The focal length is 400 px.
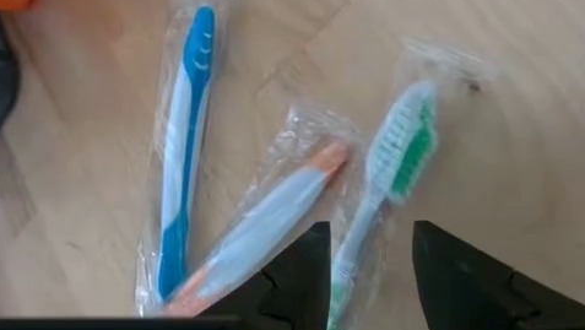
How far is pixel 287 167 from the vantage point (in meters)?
0.135

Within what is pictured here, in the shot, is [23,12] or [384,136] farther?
[23,12]

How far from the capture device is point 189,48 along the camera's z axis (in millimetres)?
146

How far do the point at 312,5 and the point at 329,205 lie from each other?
0.065 meters

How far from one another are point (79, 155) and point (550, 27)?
7.78 inches

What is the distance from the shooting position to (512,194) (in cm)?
9.8

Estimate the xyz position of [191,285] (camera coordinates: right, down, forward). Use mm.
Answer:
(-36, 44, 148)

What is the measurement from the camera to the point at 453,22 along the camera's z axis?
4.15 inches

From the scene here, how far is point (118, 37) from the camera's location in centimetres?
18.0

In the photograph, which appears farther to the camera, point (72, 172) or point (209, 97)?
point (72, 172)

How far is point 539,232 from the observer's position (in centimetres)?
9.5

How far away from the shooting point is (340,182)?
125 millimetres

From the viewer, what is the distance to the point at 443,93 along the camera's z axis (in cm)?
10.7

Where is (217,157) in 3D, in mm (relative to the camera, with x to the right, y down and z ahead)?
(-28, -3, 152)

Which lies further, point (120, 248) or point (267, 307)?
point (120, 248)

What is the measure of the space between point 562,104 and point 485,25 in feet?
0.095

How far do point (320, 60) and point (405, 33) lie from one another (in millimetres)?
28
